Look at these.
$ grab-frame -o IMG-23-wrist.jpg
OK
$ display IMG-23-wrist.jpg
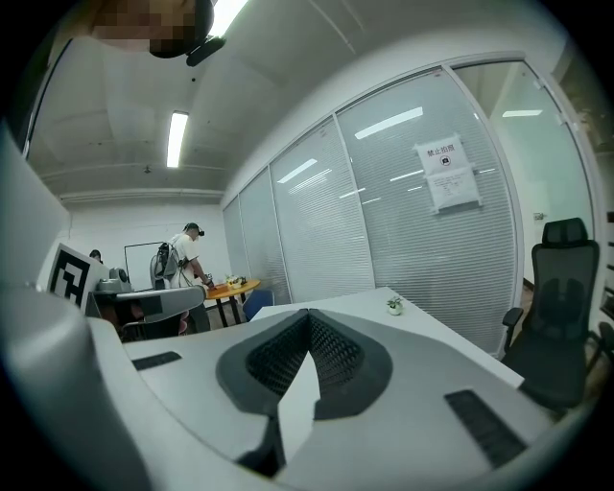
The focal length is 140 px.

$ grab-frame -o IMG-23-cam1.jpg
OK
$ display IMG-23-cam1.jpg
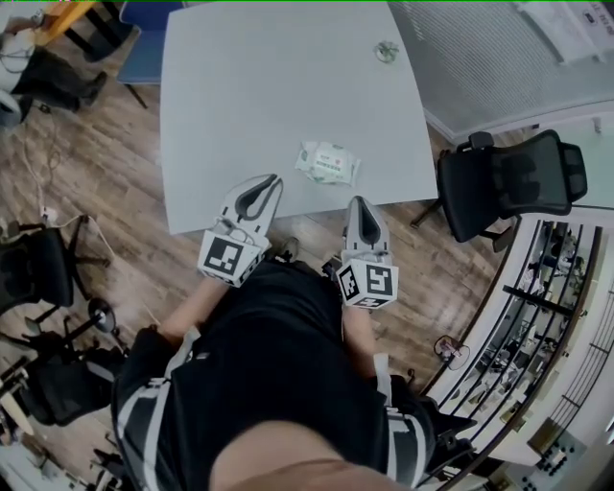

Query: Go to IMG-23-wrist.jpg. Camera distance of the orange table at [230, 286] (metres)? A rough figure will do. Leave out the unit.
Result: 1.9
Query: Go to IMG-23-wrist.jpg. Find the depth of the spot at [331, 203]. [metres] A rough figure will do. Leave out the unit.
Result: 1.3
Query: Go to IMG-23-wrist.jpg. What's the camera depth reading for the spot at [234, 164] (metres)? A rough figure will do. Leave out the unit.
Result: 2.8
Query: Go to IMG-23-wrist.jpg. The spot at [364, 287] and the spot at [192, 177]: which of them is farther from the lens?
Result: spot at [192, 177]
